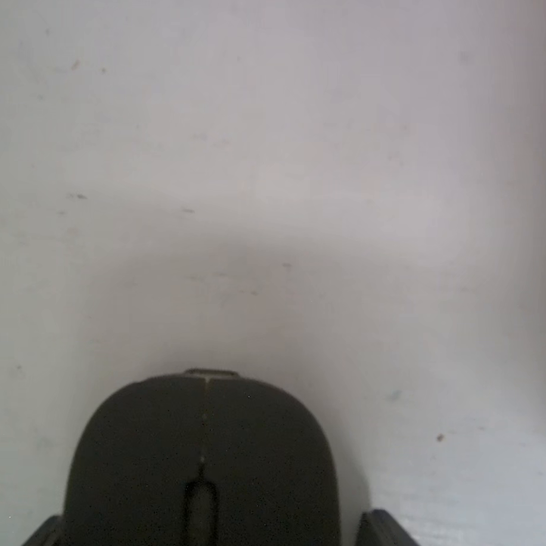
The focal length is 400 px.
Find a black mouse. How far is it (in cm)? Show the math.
Location: (170, 493)
Endpoints: (62, 518), (339, 518)
Size in pixels = 339 − 62 = 277 px
Physical size ≈ 5.3 cm
Distance from the camera = focal length × physical size / size in pixels = 400 × 5.3 / 277 = 7.7 cm
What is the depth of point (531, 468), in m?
0.092
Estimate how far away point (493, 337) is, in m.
0.090
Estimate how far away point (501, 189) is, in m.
0.087
